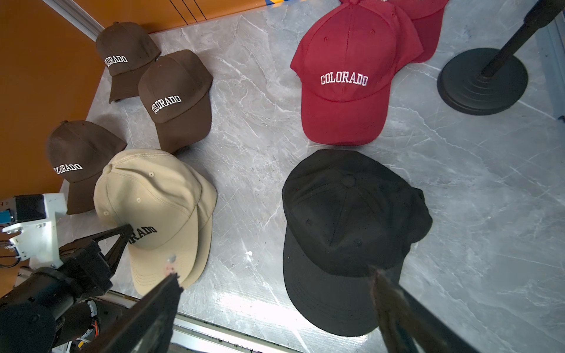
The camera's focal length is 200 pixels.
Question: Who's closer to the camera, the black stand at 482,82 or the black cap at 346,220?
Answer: black cap

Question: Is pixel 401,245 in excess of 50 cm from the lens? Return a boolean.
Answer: false

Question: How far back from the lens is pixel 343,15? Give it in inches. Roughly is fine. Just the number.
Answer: 13

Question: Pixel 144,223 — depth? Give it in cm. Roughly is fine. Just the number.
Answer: 36

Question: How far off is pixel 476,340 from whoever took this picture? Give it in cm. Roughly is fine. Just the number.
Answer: 26

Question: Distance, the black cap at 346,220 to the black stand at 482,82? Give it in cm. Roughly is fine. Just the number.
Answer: 32

